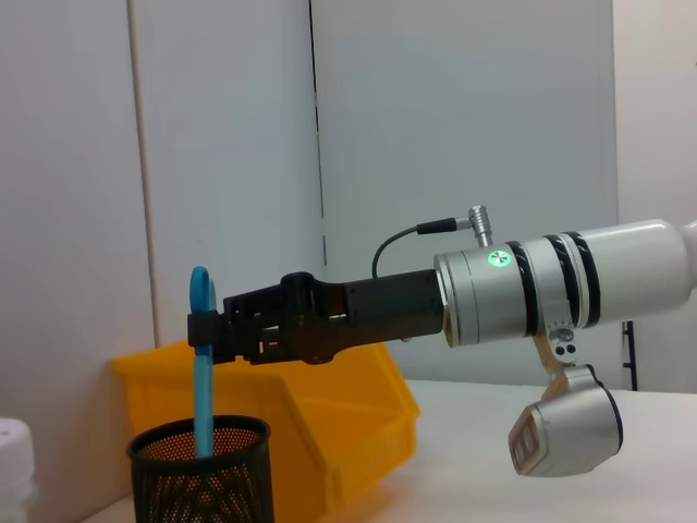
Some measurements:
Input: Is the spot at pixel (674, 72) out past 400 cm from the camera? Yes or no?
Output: No.
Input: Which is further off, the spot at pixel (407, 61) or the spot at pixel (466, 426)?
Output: The spot at pixel (407, 61).
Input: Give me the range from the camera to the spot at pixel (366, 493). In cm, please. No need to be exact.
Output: 55 cm.
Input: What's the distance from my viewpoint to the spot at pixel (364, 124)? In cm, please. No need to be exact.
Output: 93 cm.
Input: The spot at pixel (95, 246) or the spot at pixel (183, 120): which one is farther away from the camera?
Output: The spot at pixel (183, 120).
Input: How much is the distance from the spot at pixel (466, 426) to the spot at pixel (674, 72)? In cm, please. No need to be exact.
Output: 210 cm.
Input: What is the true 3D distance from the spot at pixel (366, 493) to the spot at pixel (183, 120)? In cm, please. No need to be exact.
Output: 39 cm.
